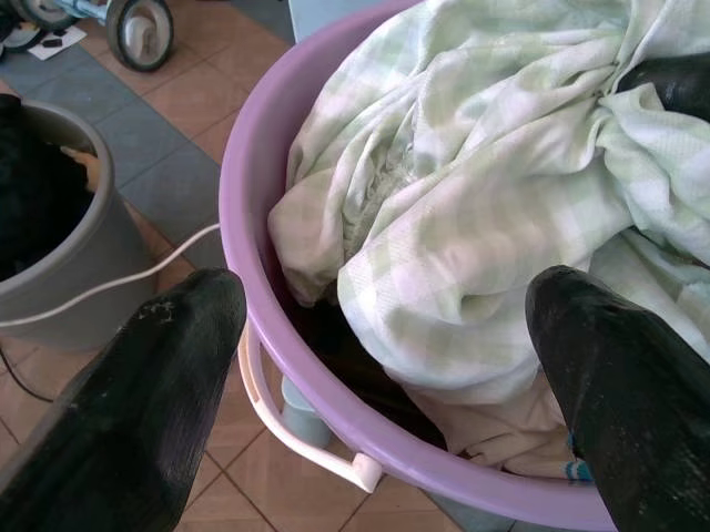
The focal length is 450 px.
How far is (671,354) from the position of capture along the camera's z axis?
0.064m

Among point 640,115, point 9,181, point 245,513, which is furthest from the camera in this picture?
point 245,513

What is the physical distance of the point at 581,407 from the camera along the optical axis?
3.14 inches

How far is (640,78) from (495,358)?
130 millimetres

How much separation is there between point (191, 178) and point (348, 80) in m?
0.742

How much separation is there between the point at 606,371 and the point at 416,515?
752mm

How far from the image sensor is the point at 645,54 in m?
0.175

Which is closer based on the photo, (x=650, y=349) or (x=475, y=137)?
(x=650, y=349)

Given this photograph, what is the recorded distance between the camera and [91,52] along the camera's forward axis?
3.439 feet

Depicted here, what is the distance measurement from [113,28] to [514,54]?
102.6 cm

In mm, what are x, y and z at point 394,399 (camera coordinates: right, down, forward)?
(22, 78, 260)

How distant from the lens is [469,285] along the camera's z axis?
17.8 centimetres

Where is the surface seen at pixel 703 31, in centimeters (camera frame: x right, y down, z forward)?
(12.8, -8.7, 16.3)

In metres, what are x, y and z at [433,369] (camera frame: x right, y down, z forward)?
(0.035, 0.047, 0.203)

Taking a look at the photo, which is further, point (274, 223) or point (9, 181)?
point (9, 181)

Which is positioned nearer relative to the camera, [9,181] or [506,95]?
[506,95]

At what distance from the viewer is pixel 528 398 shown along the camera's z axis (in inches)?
8.93

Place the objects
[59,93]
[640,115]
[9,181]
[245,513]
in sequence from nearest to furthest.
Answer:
[640,115] → [9,181] → [245,513] → [59,93]

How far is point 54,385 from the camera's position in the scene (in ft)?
2.536

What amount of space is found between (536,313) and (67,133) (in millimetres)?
738

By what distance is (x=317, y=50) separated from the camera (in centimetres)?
30.2

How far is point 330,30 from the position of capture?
30.8cm
